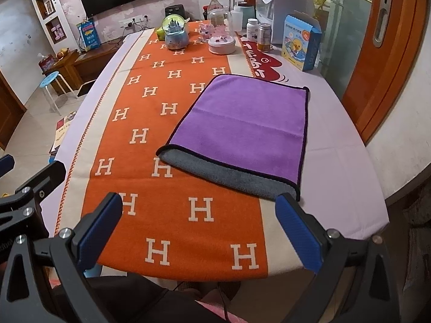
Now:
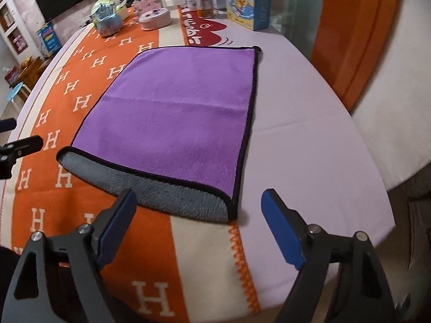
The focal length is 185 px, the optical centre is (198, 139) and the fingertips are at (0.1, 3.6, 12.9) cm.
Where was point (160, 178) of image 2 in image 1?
[257, 174]
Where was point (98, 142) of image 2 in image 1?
[199, 144]
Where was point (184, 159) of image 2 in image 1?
[268, 164]
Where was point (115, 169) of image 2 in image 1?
[221, 165]
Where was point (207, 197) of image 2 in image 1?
[286, 187]
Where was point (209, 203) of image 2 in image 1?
[287, 191]
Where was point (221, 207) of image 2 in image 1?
[293, 193]
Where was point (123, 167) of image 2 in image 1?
[228, 165]
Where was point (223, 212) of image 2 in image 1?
[294, 196]
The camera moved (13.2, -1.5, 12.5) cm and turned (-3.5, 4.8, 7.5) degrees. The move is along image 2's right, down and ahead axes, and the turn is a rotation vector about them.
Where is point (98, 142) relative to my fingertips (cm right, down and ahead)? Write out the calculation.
In image 1: (199, 144)
Lens distortion: too large to triangulate
Estimated depth ≈ 27.7 cm
Right of the camera ≈ -16.7 cm
Down from the camera ≈ 0.4 cm
From the fingertips = (right, down, depth) - fingertips = (-16.7, 0.4, 27.7) - (0.1, 3.6, 12.9) = (-16.8, -3.2, 14.8) cm
If I closed now, would that point be between the fingertips? no
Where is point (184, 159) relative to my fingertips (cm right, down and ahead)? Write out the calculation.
In image 1: (268, 164)
Lens distortion: too large to triangulate
Estimated depth ≈ 24.1 cm
Right of the camera = (x - centre x) × depth / focal length = (184 - 198) × 24.1 / 185 = -1.8 cm
Down from the camera = (y - centre y) × depth / focal length = (159 - 139) × 24.1 / 185 = 2.6 cm
From the fingertips = (right, down, depth) - fingertips = (-1.8, 2.6, 24.1) - (0.1, 3.6, 12.9) = (-1.9, -1.0, 11.2) cm
If I closed now, would that point be between the fingertips? no
